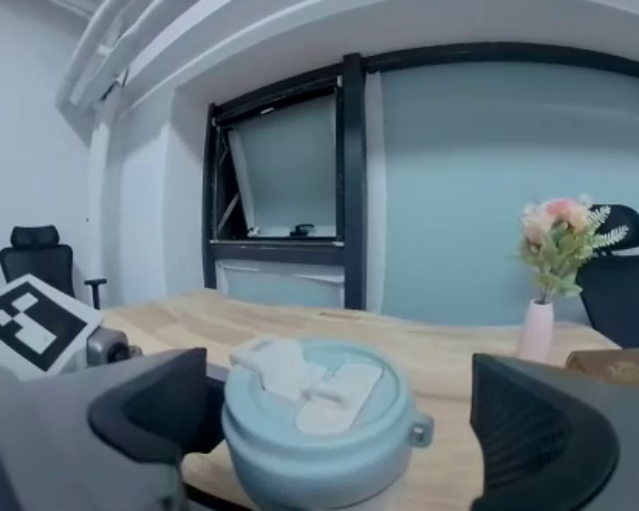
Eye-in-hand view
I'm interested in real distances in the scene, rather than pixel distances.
Query: I'd like to know the distance between pixel (x=297, y=141) and pixel (x=194, y=150).
Result: About 62 cm
Query: I'd like to know the distance between pixel (x=520, y=135) and pixel (x=444, y=319).
Result: About 83 cm
Query: I'd like to know the distance between pixel (x=418, y=62) and pixel (x=296, y=79).
Result: About 60 cm
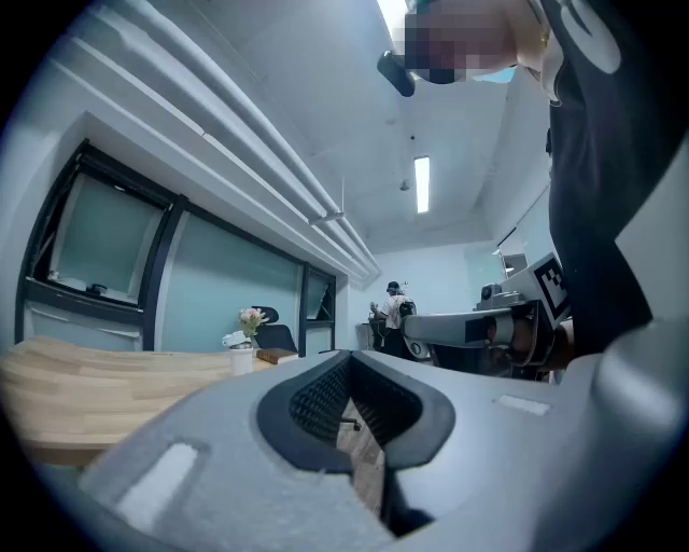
Query: I'd like to know the distance between pixel (x=460, y=248) and pixel (x=381, y=247).
Result: About 180 cm
Query: I'd like to know the distance between pixel (x=201, y=328) and pixel (x=278, y=181).
Result: About 133 cm
Query: I'd like to know the distance between pixel (x=293, y=273) and pixel (x=196, y=272).
Result: About 123 cm
